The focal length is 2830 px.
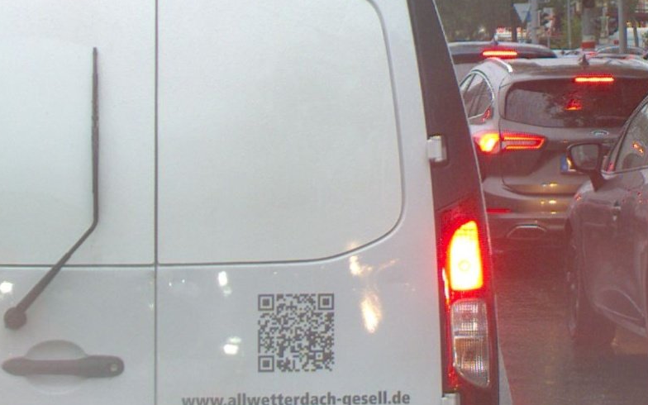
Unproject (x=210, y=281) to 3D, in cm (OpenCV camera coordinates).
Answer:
(-22, 15, 551)

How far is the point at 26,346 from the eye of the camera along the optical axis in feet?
18.1

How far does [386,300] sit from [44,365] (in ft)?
2.21

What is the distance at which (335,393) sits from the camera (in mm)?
5494

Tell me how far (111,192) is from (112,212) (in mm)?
43

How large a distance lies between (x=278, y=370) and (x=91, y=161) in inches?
21.3

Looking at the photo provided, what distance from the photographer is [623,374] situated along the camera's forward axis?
18.1 feet

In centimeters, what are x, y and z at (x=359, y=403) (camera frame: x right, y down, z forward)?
(7, 39, 551)

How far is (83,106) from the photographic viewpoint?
5491 mm

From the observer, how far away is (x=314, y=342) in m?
5.49

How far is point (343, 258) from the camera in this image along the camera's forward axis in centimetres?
553

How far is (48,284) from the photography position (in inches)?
215

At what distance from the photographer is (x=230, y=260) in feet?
18.0

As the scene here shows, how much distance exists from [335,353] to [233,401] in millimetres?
218

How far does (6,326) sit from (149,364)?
285 mm

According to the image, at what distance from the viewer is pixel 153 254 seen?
5.46 meters

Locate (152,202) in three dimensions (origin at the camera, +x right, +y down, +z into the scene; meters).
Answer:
(-0.33, 0.00, 5.47)

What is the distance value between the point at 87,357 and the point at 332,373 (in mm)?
475
